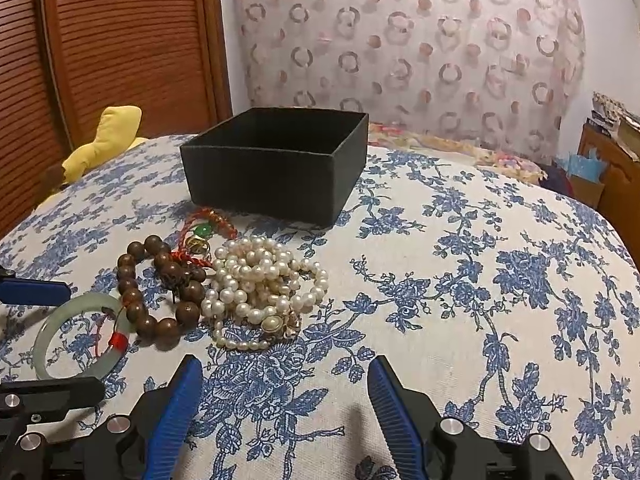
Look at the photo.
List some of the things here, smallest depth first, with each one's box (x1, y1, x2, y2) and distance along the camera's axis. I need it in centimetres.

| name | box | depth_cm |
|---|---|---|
| white pearl necklace | [201, 236, 329, 351] | 17.3 |
| brown wooden bead bracelet | [116, 235, 206, 348] | 17.6 |
| black open box | [180, 107, 368, 227] | 20.5 |
| red beaded bracelet | [171, 208, 238, 268] | 21.9 |
| yellow plush toy | [38, 106, 146, 201] | 59.2 |

